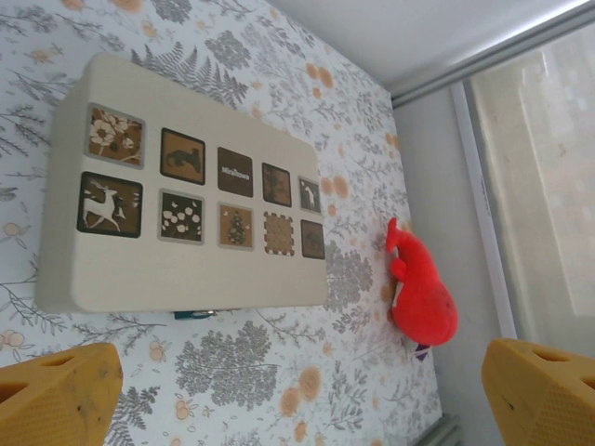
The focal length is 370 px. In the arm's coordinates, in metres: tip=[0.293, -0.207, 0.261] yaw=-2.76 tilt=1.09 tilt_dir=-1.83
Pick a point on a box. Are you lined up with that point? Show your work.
Box: at (186, 242)
Spot straight below the gripper: (32, 358)
Error right in the image ~ 0.062 m
Error up in the image ~ 0.081 m
Image right, in the arm's axes = (cos(yaw), sin(yaw)) = (cos(-2.76), sin(-2.76)) = (-0.928, -0.372)
Image up, in the arm's axes = (-sin(yaw), cos(yaw)) = (0.372, -0.928)
Move = error right * image right + error up * image up = 0.062 * (-0.928, -0.372) + 0.081 * (0.372, -0.928) = (-0.027, -0.098) m
Goal = tip + move = (0.293, -0.207) + (-0.027, -0.098) = (0.266, -0.305) m
Length of the move = sqrt((-0.027)**2 + (-0.098)**2) = 0.102 m
Lined up (within 0.02 m)? 0.102 >= 0.02, so no
